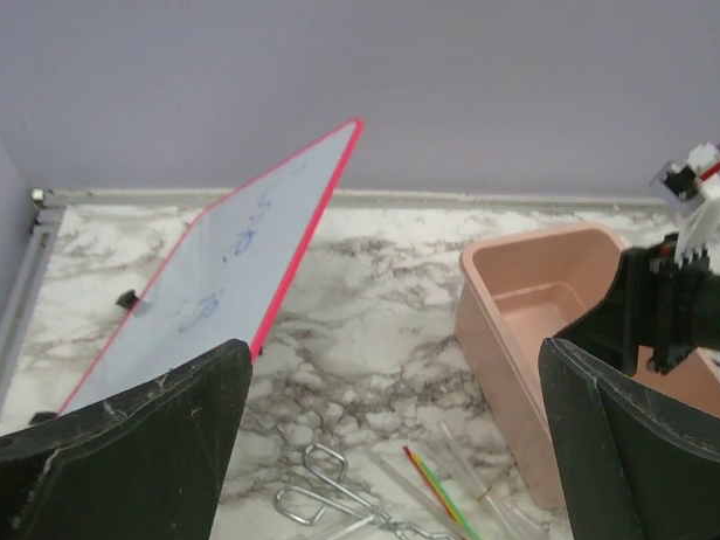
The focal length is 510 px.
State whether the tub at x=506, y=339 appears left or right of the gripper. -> right
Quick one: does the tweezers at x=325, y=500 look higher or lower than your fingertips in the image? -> lower
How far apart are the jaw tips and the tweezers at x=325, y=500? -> 41.7 cm
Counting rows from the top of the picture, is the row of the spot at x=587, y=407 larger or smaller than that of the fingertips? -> larger
